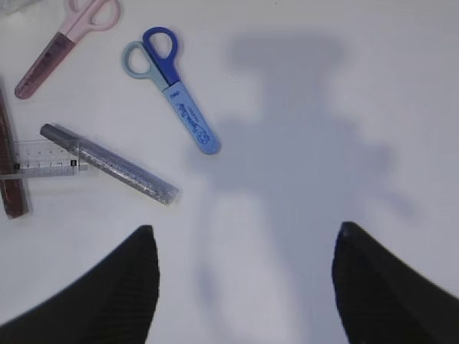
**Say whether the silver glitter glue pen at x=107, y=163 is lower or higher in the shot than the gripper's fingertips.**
Higher

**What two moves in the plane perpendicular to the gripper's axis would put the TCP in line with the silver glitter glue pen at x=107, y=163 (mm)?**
Left by 110 millimetres / down by 64 millimetres

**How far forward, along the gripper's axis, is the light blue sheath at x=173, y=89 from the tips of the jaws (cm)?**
~21.8 centimetres

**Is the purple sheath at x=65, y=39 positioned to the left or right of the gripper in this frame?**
Left

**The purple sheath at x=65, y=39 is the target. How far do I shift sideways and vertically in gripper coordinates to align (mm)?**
Left by 154 millimetres / up by 27 millimetres

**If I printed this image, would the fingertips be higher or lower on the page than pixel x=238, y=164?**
Lower

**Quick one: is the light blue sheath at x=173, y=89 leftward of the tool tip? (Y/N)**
Y

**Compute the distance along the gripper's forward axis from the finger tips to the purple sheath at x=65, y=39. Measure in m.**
~0.257 metres

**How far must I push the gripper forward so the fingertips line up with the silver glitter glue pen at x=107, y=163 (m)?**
~0.188 metres

